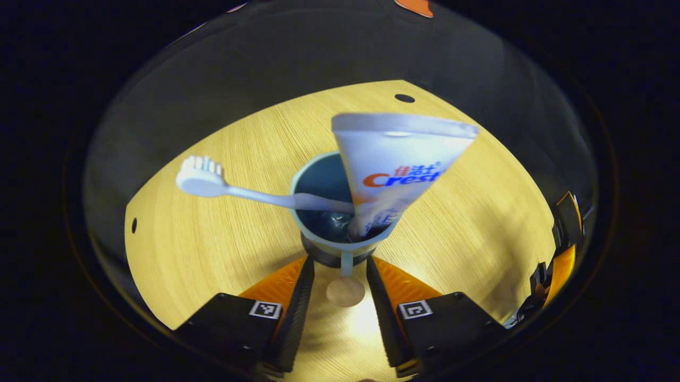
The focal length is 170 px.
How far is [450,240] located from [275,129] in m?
0.368

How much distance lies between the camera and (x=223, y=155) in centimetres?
26.5

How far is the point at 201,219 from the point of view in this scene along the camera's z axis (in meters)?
0.218

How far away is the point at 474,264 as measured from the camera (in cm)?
17.7

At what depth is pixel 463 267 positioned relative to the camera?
17.7 centimetres

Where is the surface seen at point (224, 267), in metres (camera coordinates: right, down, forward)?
(-0.168, 0.120, 0.184)

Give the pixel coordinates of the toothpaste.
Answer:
[393, 170]

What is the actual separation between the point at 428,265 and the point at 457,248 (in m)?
0.058

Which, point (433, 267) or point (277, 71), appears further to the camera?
point (277, 71)

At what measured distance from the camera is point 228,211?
0.741 feet

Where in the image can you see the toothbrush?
[239, 188]

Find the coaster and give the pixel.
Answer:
[319,257]

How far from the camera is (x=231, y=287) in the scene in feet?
0.549

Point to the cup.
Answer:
(340,212)

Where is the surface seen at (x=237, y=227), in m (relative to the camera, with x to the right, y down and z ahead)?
(-0.150, 0.054, 0.214)

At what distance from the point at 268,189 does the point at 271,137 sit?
12.2cm

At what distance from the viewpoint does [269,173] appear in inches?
9.62

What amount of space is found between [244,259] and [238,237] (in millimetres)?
37

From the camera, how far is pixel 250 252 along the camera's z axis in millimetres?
196

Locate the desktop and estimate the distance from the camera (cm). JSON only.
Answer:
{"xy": [202, 254], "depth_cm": 18.5}

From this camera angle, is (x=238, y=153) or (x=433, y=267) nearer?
(x=433, y=267)
